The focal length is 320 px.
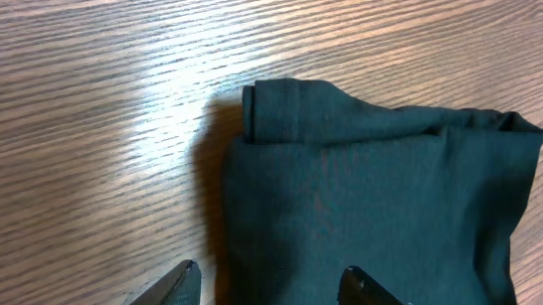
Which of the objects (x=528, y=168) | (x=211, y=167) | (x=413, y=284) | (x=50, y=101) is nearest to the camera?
(x=50, y=101)

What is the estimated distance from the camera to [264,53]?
6.95 inches

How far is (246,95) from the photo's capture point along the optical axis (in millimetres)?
147

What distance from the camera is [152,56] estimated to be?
15.5 centimetres

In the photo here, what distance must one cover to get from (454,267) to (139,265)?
0.710 feet

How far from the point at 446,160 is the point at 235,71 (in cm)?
15.2

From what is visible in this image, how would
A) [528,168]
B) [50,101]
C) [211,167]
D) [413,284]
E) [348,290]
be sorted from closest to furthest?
1. [348,290]
2. [50,101]
3. [211,167]
4. [413,284]
5. [528,168]

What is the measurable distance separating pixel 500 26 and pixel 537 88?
71mm

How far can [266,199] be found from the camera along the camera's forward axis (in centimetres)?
15.3

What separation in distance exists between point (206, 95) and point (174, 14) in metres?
0.04

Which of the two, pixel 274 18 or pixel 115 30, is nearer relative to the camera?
pixel 115 30

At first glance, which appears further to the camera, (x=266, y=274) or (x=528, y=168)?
(x=528, y=168)

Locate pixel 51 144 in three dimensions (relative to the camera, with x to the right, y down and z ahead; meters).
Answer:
(-0.097, -0.003, 0.142)

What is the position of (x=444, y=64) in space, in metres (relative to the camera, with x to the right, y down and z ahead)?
(0.122, -0.063, 0.229)

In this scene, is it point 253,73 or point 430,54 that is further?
point 430,54

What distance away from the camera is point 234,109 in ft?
0.57

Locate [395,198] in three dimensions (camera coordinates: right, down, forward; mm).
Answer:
(75, 28, 195)

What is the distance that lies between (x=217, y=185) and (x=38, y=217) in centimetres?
8.1

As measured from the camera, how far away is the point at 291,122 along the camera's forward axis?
0.15 meters

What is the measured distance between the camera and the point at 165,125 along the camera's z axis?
160 mm

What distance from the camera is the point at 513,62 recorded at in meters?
0.26

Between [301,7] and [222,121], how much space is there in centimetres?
7.9

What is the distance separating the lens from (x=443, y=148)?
0.700ft
